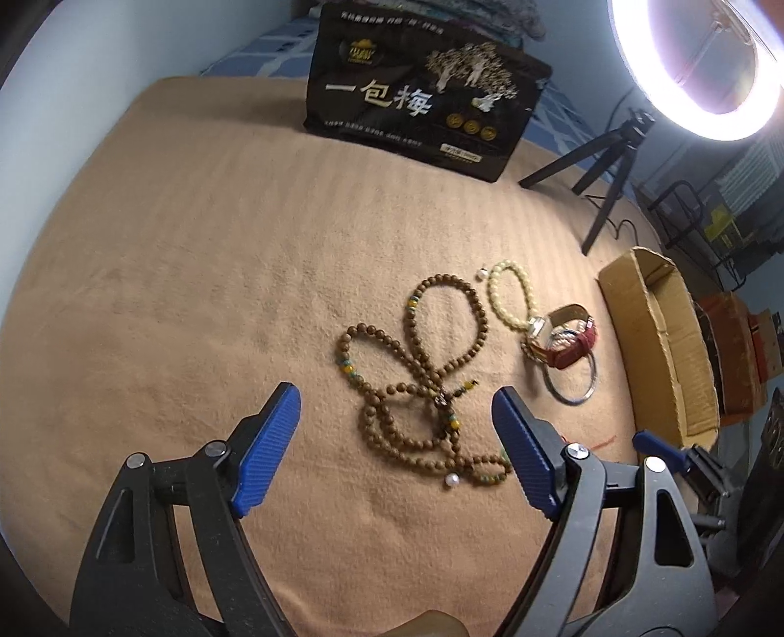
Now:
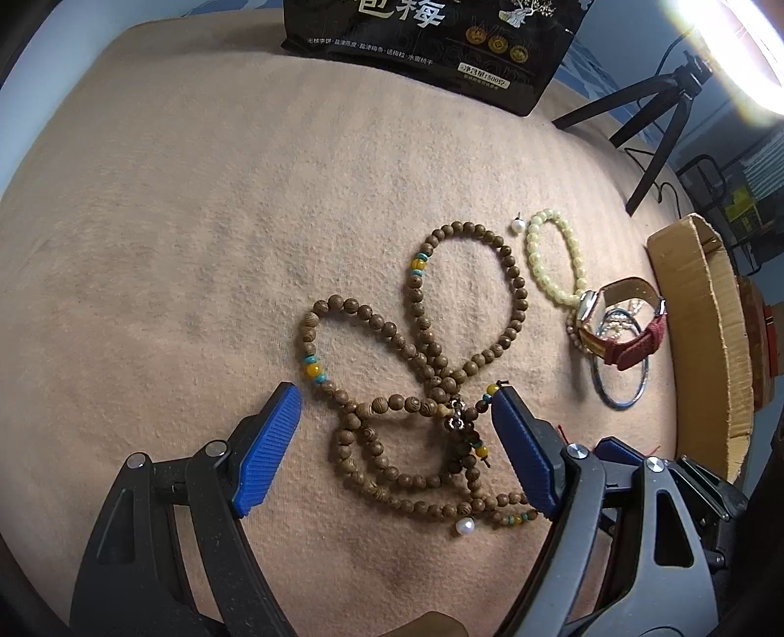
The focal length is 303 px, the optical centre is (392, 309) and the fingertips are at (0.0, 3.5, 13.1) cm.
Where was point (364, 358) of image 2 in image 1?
[379, 363]
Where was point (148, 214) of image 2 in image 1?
[216, 261]
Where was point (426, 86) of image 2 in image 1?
[416, 164]
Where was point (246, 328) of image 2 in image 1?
[301, 343]
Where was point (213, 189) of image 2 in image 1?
[267, 248]
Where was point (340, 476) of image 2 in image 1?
[365, 439]
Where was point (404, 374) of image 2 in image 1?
[405, 373]
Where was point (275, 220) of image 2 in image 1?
[317, 273]
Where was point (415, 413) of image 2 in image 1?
[414, 396]
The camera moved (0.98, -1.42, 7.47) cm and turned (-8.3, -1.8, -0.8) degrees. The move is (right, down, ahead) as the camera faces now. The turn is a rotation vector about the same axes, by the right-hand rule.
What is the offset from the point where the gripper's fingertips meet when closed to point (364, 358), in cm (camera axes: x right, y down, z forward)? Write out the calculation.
Match in image 1: (379, 363)
Lens distortion: small
Without the rotation = (379, 363) rotated by (8.3, 1.8, 0.8) degrees = (388, 318)
Shift in y = 318 - 358 = -40 px
Pixels from centre = 318 - 309 = 9 px
Depth = (focal length × move down - pixels from centre × move ahead) / shift = (303 × (-1.42) - 9 × 7.47) / (-40) = (-430.26 - 67.23) / (-40) = -497.49 / (-40) = 12.4 cm
Right of the camera = (x - centre x) × depth / focal length = (364 - 392) × 12.4 / 303 = -1.1 cm
Down from the camera = (y - centre y) × depth / focal length = (358 - 309) × 12.4 / 303 = 2.0 cm
Offset = (right, down, depth) - fingertips = (-1.1, 2.0, 12.4) - (0.0, 3.5, 13.1) = (-1.1, -1.5, -0.7) cm
Would closing now pinch that exact spot? maybe
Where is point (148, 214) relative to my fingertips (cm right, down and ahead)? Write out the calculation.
Match in image 1: (216, 261)
Lens distortion: too large to triangulate
Depth ≈ 11.8 cm
Right of the camera ≈ -13.3 cm
Down from the camera ≈ -5.1 cm
Offset = (right, down, depth) - fingertips = (-13.3, -5.1, 11.8) - (0.0, 3.5, 13.1) = (-13.3, -8.6, -1.3) cm
Would closing now pinch that exact spot? no
